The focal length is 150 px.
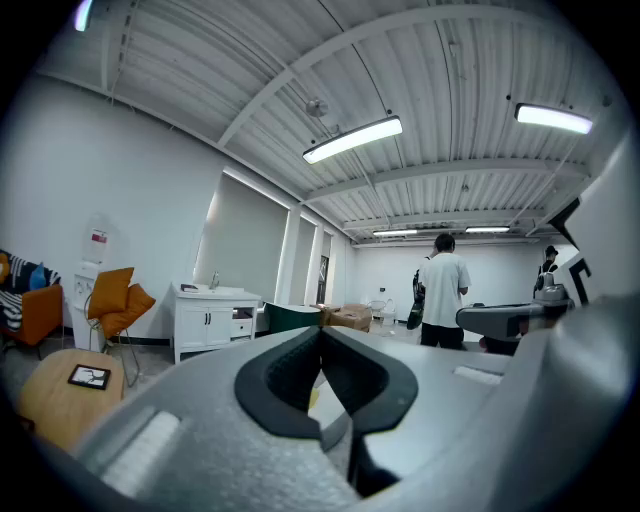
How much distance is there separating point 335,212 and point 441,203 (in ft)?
7.413

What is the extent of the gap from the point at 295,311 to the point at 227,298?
92.9 cm

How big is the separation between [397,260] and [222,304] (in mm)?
4326

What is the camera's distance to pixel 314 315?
8.058 feet

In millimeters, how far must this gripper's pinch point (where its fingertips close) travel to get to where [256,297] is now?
1830

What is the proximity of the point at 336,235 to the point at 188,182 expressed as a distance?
336.2 cm

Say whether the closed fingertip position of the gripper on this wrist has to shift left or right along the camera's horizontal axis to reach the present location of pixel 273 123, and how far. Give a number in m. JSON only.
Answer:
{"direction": "left", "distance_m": 0.542}

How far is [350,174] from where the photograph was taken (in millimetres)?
2167

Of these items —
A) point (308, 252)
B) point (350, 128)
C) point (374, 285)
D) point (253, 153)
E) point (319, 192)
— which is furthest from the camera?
point (374, 285)

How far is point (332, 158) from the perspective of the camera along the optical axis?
6.181 feet

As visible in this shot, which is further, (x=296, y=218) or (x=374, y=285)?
(x=374, y=285)

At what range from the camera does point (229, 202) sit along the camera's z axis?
191.1 centimetres

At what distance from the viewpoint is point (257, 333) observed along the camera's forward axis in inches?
83.20

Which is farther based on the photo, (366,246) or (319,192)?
(366,246)

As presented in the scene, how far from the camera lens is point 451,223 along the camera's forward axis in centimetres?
301.9

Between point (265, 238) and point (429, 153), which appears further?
point (265, 238)

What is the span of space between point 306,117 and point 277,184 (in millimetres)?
1202

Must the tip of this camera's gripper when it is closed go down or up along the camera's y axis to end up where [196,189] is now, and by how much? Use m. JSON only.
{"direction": "up", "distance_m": 0.860}

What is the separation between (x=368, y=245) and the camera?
4.399 meters

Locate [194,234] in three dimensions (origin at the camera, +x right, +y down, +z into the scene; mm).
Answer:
(-1481, -249, 1485)

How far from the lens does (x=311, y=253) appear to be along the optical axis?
340.1 centimetres

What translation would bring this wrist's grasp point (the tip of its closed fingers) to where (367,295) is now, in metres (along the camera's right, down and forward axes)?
(1.444, 1.172, 4.326)

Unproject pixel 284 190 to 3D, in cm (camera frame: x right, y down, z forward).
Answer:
(-64.8, -119.2, 261.3)

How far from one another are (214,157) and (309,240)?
234.1cm

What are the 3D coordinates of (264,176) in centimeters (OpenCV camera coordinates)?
(-85.4, -122.0, 210.8)

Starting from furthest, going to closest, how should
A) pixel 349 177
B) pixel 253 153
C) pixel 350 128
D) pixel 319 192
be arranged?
pixel 319 192, pixel 349 177, pixel 253 153, pixel 350 128

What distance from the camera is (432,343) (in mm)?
1061
